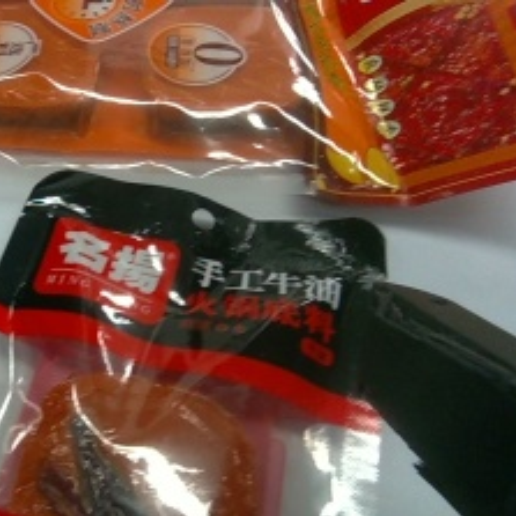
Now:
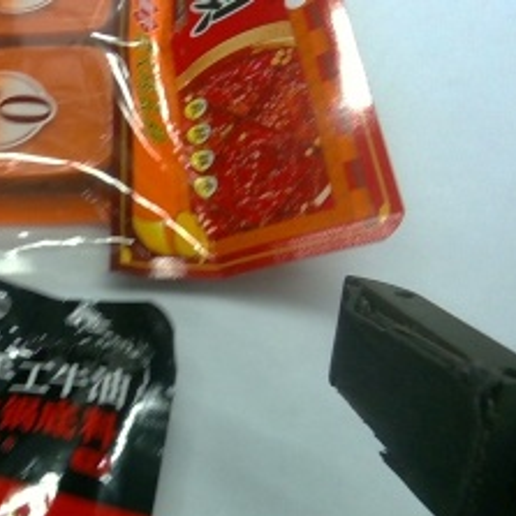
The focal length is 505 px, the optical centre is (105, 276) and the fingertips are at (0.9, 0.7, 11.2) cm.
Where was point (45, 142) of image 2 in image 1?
[238, 81]
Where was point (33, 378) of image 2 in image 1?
[246, 280]
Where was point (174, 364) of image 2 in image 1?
[385, 273]
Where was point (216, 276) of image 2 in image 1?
[410, 203]
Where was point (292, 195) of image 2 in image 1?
[489, 129]
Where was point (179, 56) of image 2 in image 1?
[347, 21]
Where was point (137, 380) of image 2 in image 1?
[349, 287]
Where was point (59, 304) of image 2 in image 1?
[259, 222]
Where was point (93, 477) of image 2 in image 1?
[320, 363]
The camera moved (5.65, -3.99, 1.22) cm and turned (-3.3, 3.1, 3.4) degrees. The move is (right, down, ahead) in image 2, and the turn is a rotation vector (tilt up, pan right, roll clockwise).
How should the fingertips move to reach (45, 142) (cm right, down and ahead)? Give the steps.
In image 1: (238, 81)
Lens distortion: small
Without the rotation = (238, 81) rotated by (3.3, -3.1, -3.4) degrees = (199, 43)
Disparity in x = 199 - 45 = 154 px
Pixels from centre = 199 - 105 = 94 px
Depth = (focal length × move right - pixels from centre × move ahead) / disparity = (505 × 5.65 - 94 × 1.22) / 154 = (2853.25 - 114.68) / 154 = 2738.57 / 154 = 17.8 cm
Right of the camera = (x - centre x) × depth / focal length = (45 - 105) × 17.8 / 505 = -2.1 cm
Down from the camera = (y - centre y) × depth / focal length = (142 - 276) × 17.8 / 505 = -4.7 cm
Offset = (right, down, depth) - fingertips = (-2.1, -4.7, 17.8) - (0.9, 0.7, 11.2) = (-3.0, -5.4, 6.6) cm
Between the fingers? no
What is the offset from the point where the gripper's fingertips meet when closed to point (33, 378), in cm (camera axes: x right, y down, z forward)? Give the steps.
In image 1: (246, 280)
Lens distortion: small
Without the rotation = (246, 280) rotated by (3.3, -3.1, -3.4) degrees = (216, 244)
Disparity in x = 216 - 33 = 183 px
Pixels from centre = 216 - 105 = 111 px
Depth = (focal length × move right - pixels from centre × move ahead) / disparity = (505 × 5.65 - 111 × 1.22) / 183 = (2853.25 - 135.42) / 183 = 2717.83 / 183 = 14.9 cm
Right of the camera = (x - centre x) × depth / focal length = (33 - 105) × 14.9 / 505 = -2.1 cm
Down from the camera = (y - centre y) × depth / focal length = (378 - 276) × 14.9 / 505 = 3.0 cm
Offset = (right, down, depth) - fingertips = (-2.1, 3.0, 14.9) - (0.9, 0.7, 11.2) = (-3.0, 2.3, 3.7) cm
Between the fingers? no
